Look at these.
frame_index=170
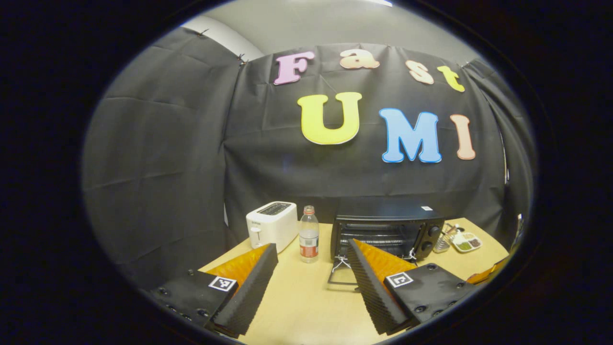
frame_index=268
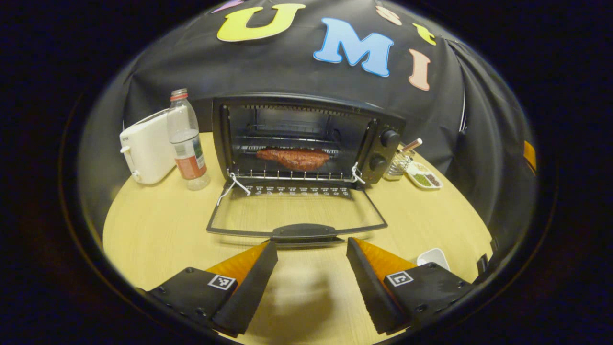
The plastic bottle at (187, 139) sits 20.8 centimetres from the camera.
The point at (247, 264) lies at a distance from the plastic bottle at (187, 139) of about 25.7 centimetres.
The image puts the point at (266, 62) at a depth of 39.7 centimetres.
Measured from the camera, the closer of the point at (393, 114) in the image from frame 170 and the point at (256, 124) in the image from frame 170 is the point at (393, 114) in the image from frame 170.
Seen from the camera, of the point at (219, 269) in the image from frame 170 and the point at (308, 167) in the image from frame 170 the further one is the point at (308, 167) in the image from frame 170.
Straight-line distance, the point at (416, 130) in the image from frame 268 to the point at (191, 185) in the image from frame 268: 102.4 centimetres.
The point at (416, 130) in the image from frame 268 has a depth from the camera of 67.6 centimetres.
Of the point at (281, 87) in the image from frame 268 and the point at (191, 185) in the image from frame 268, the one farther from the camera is the point at (281, 87) in the image from frame 268.
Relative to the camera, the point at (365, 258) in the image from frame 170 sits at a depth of 9.8 centimetres.
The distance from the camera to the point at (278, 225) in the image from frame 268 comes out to 23.9 centimetres.
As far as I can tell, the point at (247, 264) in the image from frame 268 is 9.5 centimetres from the camera.
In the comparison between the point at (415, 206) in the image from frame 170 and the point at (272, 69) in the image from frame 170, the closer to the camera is the point at (415, 206) in the image from frame 170.
